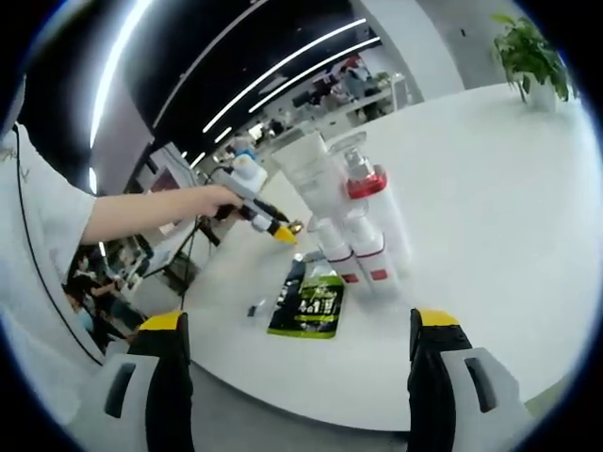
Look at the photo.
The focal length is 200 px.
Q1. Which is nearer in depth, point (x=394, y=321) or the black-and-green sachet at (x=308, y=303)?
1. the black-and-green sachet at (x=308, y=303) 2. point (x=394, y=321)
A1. 2

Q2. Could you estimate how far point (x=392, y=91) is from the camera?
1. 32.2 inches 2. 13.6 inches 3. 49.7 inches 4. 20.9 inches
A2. 3

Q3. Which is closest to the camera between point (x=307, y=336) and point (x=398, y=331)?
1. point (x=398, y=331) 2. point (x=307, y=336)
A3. 1

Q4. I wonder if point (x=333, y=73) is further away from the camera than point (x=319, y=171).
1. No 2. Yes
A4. 2

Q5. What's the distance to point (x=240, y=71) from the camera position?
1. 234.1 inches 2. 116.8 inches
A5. 2

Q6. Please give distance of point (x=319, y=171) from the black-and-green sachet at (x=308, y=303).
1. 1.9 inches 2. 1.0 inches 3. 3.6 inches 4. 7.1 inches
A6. 4

